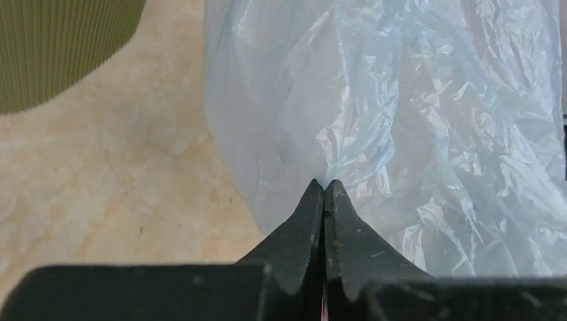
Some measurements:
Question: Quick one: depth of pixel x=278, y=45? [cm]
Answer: The depth is 15.9 cm.

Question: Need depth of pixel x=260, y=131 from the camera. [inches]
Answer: That's 6.2 in.

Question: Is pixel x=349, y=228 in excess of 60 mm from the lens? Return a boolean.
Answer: True

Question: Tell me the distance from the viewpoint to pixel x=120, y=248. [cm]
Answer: Pixel x=120, y=248 sits about 38.2 cm away.

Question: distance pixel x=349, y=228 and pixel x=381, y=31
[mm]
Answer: ~94 mm

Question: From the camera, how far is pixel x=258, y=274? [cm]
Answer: Roughly 3.5 cm.

